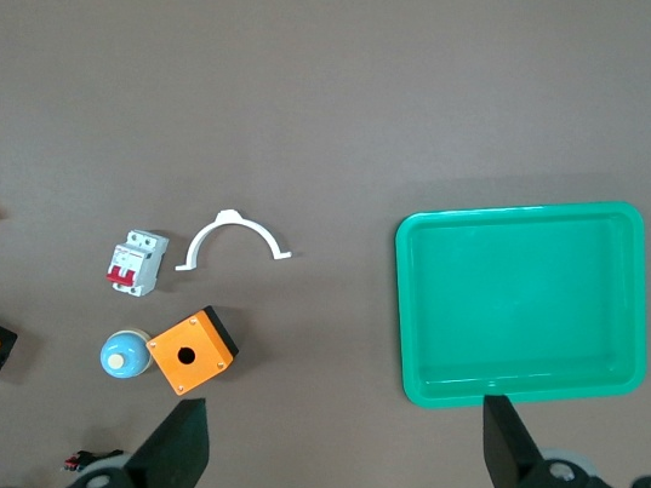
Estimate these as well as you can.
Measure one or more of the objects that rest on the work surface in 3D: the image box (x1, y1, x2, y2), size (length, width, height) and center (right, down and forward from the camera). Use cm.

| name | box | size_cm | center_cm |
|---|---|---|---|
| white circuit breaker | [107, 230, 169, 297] | [7.6, 4.6, 6.9] | [-23.3, 2.1, 62.6] |
| blue round object | [99, 332, 152, 379] | [5.7, 5.4, 4.4] | [-25.6, 14.3, 65.0] |

